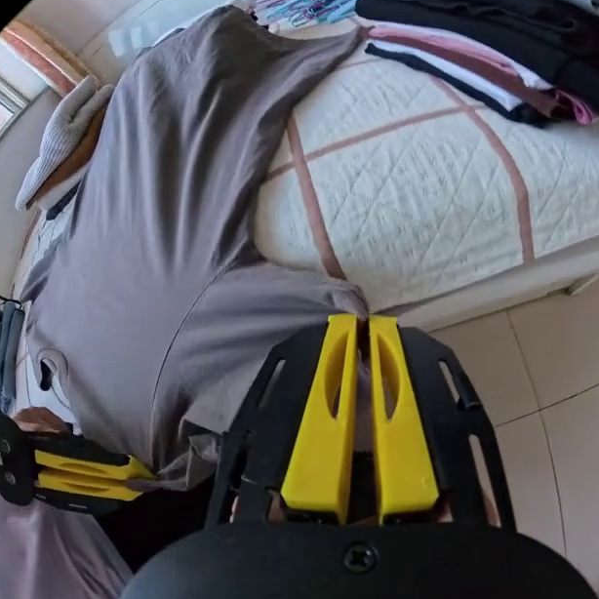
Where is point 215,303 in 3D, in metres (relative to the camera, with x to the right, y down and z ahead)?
(-0.075, 0.002, 0.245)

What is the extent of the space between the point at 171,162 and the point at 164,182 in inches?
1.44

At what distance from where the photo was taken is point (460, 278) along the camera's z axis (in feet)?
0.739

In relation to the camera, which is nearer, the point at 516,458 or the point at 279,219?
the point at 279,219

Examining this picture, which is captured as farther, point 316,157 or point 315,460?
point 316,157

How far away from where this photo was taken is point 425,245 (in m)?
0.218

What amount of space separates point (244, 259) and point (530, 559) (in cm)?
26.2

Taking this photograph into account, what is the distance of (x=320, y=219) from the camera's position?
9.32 inches

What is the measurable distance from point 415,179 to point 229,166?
20.2 cm

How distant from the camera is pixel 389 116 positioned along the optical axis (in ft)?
0.806

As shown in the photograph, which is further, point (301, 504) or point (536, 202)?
point (536, 202)

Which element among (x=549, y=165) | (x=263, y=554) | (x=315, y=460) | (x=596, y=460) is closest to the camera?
(x=263, y=554)

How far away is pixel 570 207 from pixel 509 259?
85mm

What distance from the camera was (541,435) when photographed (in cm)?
45.7

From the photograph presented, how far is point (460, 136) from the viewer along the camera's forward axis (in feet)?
0.680

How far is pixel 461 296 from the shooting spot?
247 mm

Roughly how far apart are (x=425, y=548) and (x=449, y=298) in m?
0.255

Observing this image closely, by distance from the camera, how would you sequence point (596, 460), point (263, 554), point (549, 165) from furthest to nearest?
point (596, 460) → point (549, 165) → point (263, 554)

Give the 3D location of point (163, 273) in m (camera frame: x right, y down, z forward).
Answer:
(-0.146, -0.032, 0.284)

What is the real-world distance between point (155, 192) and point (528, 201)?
401 millimetres

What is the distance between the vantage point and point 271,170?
275 mm

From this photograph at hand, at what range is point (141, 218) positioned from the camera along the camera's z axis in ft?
1.069

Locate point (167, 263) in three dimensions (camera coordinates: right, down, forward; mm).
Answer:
(-141, -41, 284)
